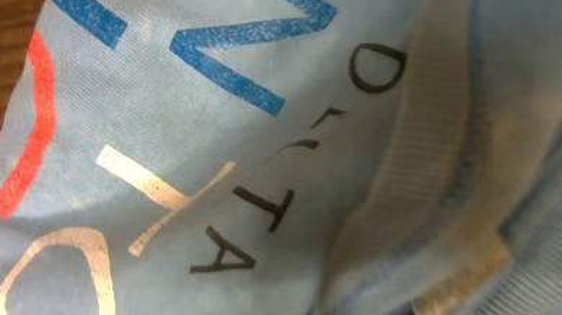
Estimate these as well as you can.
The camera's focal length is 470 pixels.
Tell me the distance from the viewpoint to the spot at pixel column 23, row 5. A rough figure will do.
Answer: about 0.18 m
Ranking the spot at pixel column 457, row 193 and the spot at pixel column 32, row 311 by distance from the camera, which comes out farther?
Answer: the spot at pixel column 32, row 311
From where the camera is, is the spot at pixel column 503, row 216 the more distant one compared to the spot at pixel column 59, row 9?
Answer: nope
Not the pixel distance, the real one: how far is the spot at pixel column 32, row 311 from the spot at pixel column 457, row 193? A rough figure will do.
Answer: about 0.10 m
